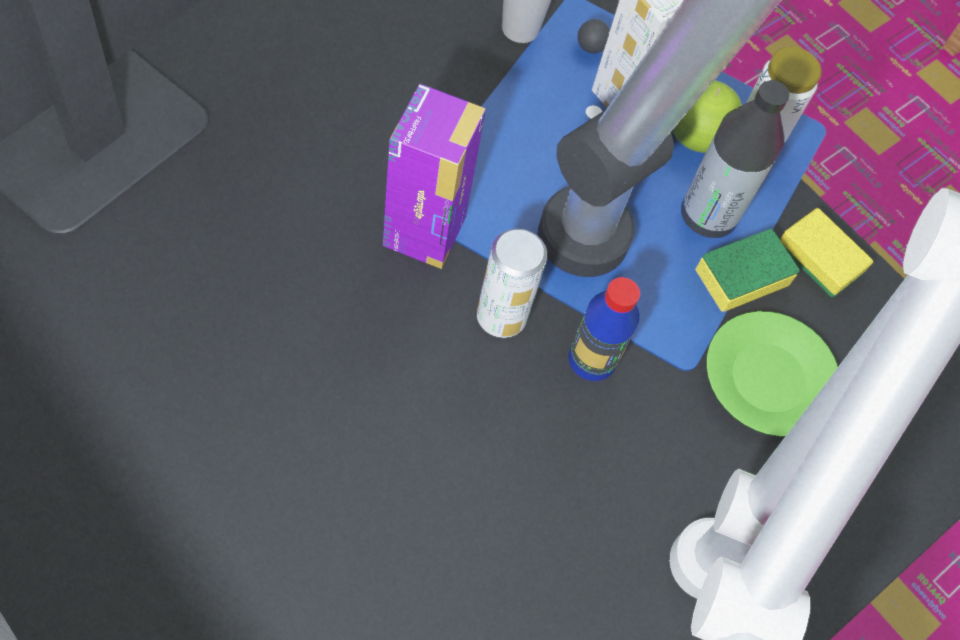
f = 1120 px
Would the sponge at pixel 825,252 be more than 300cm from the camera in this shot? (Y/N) N
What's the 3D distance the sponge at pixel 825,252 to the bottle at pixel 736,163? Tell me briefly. About 17.4cm, straight-line.
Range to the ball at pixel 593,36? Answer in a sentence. It's 130.6cm away.
